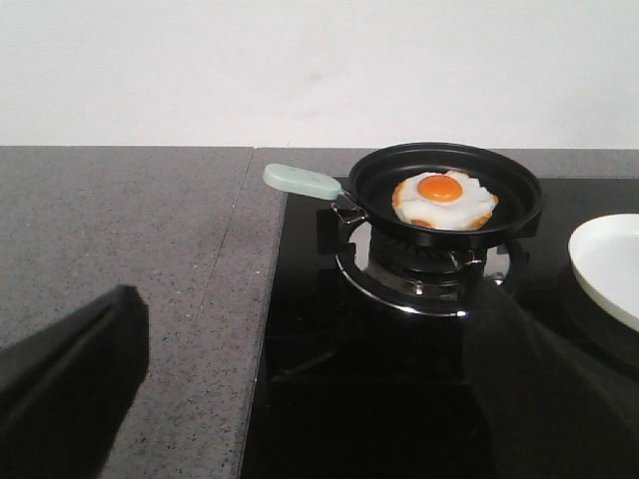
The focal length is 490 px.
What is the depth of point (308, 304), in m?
0.43
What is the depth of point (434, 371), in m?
0.36
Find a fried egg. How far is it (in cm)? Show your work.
Location: (451, 200)
Opposite edges: (392, 200), (497, 200)
Span in pixels = 497 - 392 = 105 px
Physical span ≈ 9.2 cm
Depth = focal length * physical span / span in pixels = 490 * 9.2 / 105 = 42.9 cm
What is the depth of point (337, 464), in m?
0.30
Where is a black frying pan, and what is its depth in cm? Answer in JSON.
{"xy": [375, 175], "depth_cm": 48.6}
